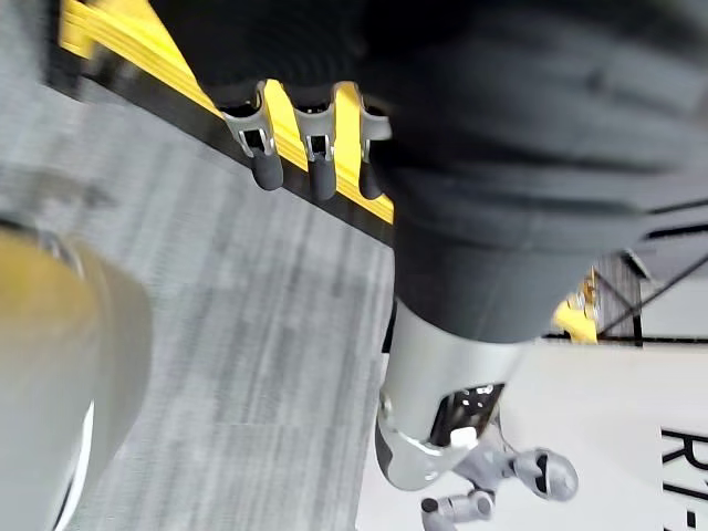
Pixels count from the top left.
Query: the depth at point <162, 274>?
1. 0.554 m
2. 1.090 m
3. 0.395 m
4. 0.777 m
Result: 1.
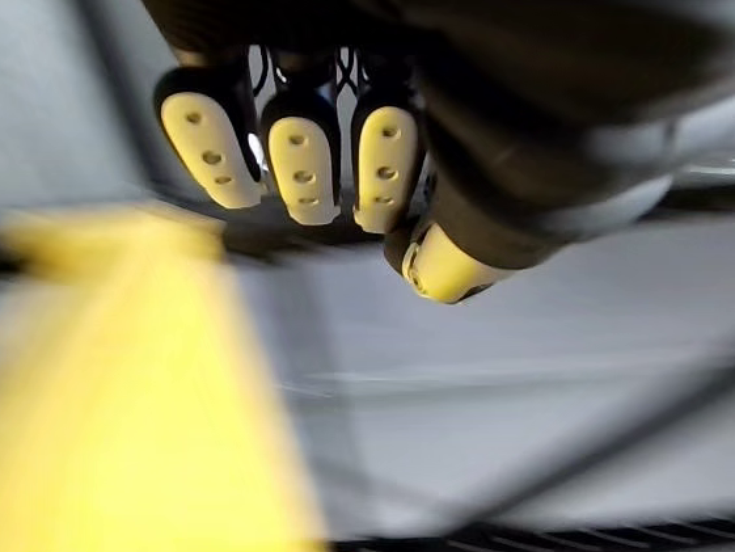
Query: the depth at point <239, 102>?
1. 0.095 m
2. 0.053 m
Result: 1.
